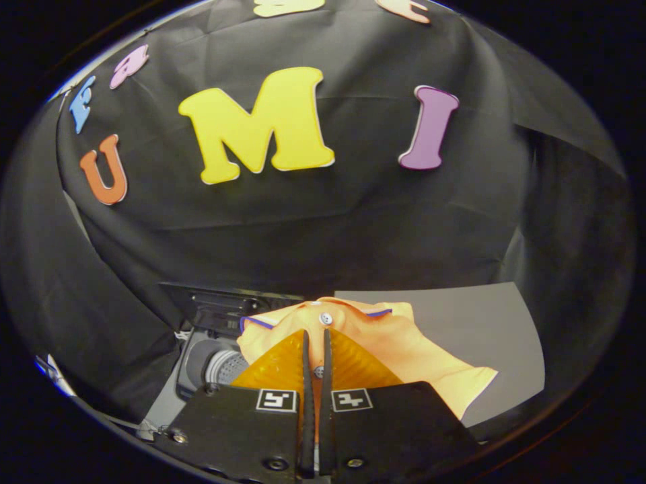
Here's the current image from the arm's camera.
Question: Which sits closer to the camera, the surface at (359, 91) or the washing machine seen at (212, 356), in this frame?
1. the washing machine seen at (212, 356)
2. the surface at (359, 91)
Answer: 2

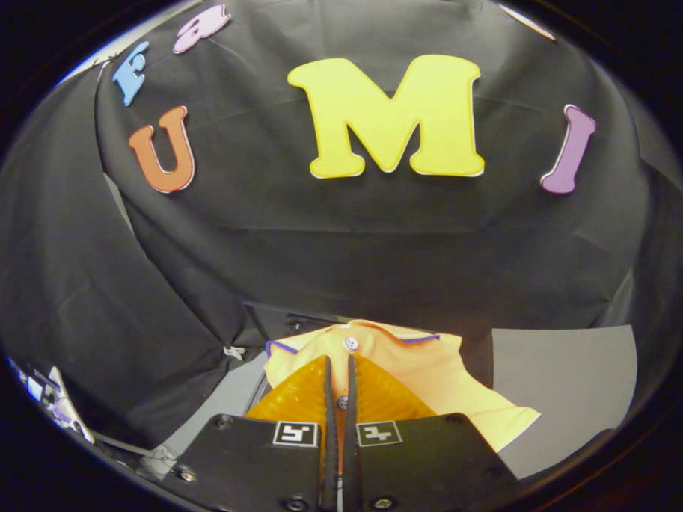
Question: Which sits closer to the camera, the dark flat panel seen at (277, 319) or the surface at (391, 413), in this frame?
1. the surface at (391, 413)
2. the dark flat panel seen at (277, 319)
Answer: 1

